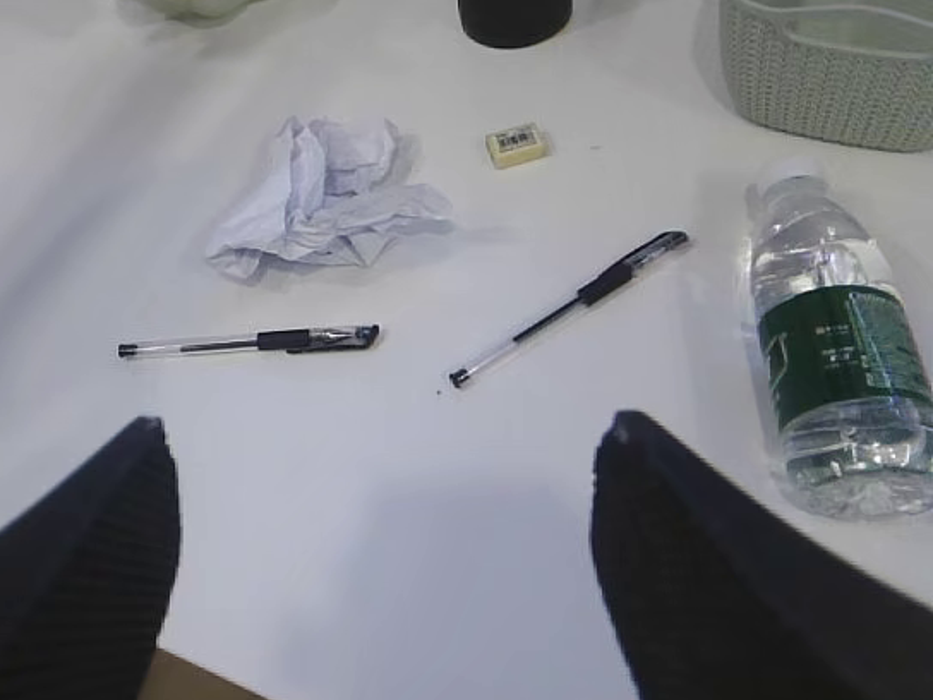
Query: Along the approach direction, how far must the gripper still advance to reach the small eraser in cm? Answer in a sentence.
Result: The approach-axis offset between the TCP and the small eraser is 39.7 centimetres.
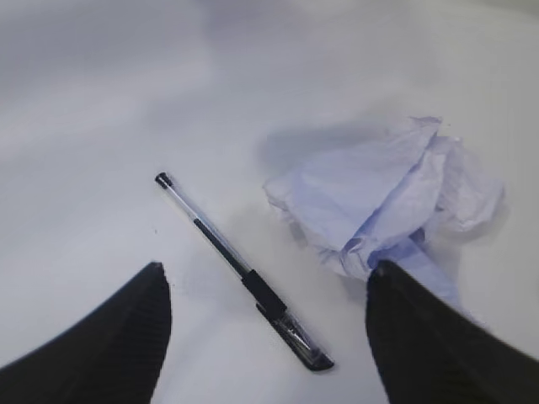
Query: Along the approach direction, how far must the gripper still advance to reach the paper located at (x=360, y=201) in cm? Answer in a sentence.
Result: The approach-axis offset between the TCP and the paper is 9.3 centimetres.
